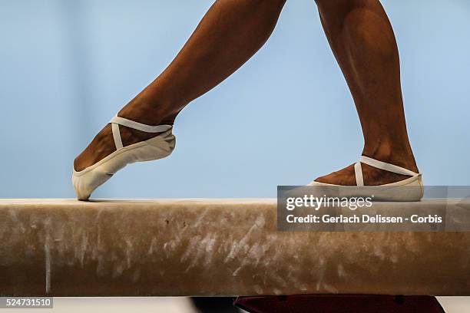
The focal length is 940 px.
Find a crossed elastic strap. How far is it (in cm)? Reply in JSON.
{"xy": [378, 166], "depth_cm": 193.9}
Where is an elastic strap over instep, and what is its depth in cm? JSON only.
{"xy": [134, 126], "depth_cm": 195.4}
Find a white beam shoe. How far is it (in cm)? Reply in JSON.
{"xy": [377, 191], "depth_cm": 190.8}
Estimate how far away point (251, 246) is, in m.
1.861
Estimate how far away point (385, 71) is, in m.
1.919
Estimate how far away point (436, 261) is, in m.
1.859
